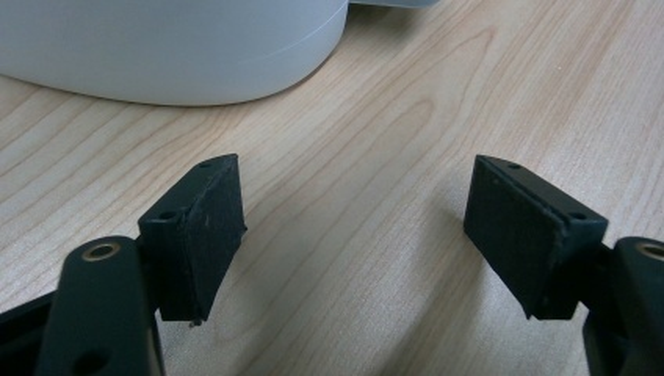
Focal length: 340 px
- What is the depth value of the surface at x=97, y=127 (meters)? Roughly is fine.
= 0.12
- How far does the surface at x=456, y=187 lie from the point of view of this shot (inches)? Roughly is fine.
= 4
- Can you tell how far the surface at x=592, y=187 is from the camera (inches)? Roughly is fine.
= 4
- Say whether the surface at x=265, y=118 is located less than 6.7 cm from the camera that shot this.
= no
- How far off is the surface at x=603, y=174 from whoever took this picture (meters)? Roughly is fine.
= 0.11
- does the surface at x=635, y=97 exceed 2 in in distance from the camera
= yes
